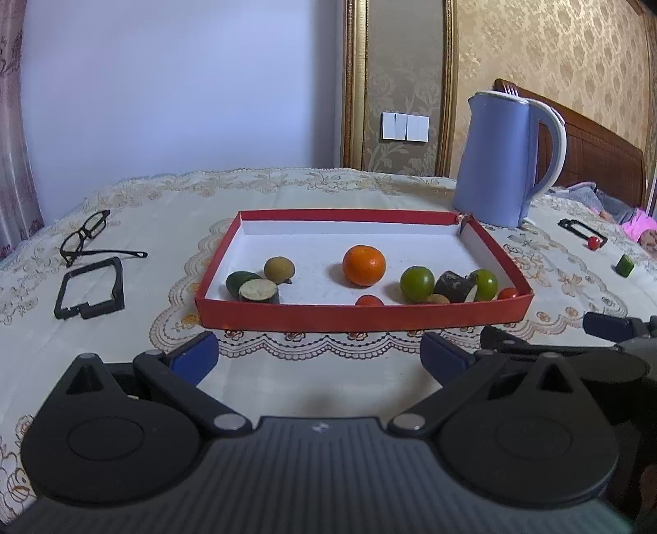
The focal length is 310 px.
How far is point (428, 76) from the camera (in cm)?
83.6
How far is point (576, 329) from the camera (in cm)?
23.8
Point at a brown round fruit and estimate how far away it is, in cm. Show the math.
Pixel: (279, 269)
Endpoints: (263, 270), (295, 270)
Apparent size = 295 - 263 = 32 px
Actual size ≈ 3.1 cm
Depth = focal length · actual size / apparent size = 310 · 3.1 / 32 = 30.0 cm
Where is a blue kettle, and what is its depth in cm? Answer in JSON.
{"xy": [507, 160], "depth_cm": 41.5}
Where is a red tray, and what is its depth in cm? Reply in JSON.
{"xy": [361, 318], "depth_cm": 24.0}
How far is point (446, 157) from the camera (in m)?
0.98
